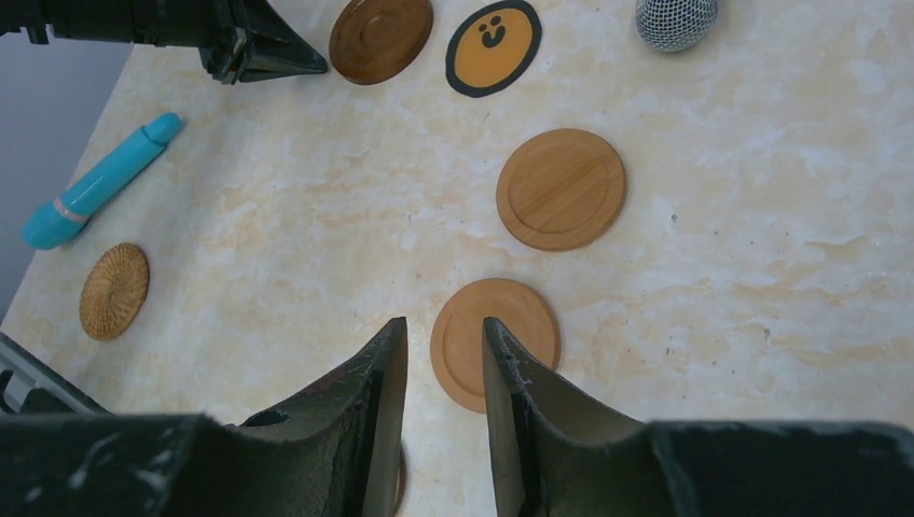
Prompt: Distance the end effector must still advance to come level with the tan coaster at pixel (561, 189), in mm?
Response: 166

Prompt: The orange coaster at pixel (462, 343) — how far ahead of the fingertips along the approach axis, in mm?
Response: 85

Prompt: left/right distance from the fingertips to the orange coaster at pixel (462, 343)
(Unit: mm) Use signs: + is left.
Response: -8

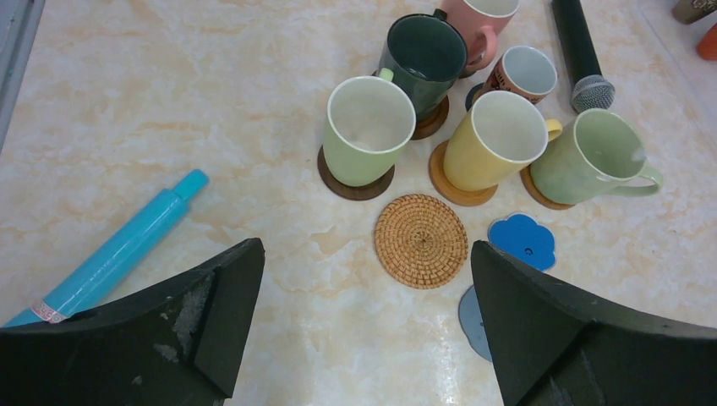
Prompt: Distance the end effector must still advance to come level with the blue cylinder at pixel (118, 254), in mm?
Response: 90

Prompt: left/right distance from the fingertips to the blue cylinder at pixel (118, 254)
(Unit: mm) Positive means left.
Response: 218

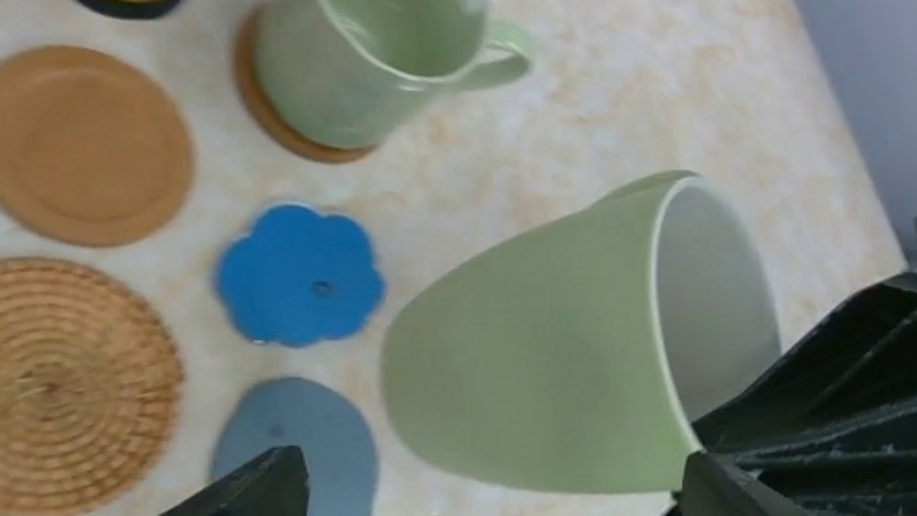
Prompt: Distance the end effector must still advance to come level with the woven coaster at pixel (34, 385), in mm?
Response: 120

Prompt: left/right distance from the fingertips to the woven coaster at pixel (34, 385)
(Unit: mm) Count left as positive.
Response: 184

